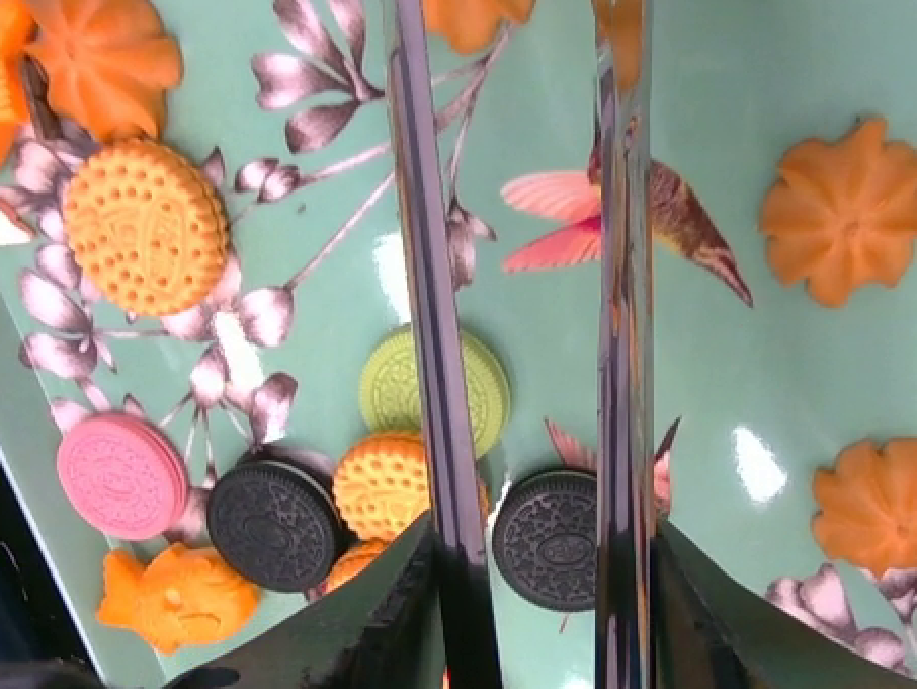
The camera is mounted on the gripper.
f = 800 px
(1) To swap the places of the pink cookie @ 124,477 and the black cookie @ 545,527, which way in the image must the black cookie @ 545,527 move, left or right?
Solution: Left.
(2) When the black cookie @ 545,527 is pulled away from the pink cookie @ 124,477, which side of the black cookie @ 545,527 goes last, right or left?
Solution: Left.
